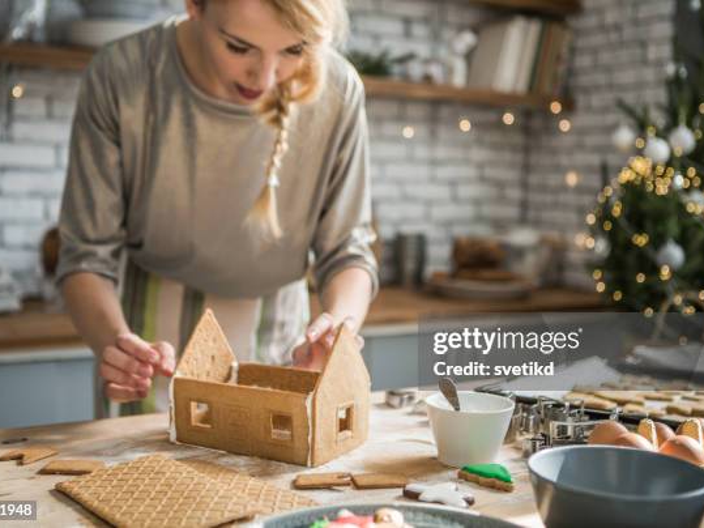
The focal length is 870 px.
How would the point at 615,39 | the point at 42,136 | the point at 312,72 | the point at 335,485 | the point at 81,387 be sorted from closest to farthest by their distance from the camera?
1. the point at 335,485
2. the point at 312,72
3. the point at 81,387
4. the point at 42,136
5. the point at 615,39

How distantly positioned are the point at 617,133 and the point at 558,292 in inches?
37.1

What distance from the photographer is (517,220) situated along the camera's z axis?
13.7ft

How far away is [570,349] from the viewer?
1.23m

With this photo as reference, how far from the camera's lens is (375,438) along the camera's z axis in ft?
4.29

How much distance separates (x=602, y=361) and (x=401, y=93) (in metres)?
2.31

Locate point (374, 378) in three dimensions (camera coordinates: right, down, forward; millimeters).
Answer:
(77, 394, 3001)

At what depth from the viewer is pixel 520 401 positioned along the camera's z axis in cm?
132

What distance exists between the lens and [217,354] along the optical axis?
137 centimetres

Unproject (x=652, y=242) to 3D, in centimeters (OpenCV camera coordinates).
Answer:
(102, -7, 297)

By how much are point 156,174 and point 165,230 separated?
12 cm

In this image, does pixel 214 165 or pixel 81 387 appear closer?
pixel 214 165

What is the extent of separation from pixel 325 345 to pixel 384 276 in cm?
239

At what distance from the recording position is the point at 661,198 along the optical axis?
2935 mm

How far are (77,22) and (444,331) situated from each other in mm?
2124

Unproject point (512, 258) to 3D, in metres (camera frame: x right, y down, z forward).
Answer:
(0.70, -0.03, 3.77)

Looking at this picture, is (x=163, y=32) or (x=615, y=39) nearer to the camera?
(x=163, y=32)

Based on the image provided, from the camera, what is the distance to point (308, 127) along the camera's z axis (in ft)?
5.91

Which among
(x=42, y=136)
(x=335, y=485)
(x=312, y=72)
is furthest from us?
(x=42, y=136)

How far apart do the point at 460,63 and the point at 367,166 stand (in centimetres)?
196

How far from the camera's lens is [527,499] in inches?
41.5

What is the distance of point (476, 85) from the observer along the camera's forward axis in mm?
3756

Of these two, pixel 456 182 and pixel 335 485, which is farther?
pixel 456 182
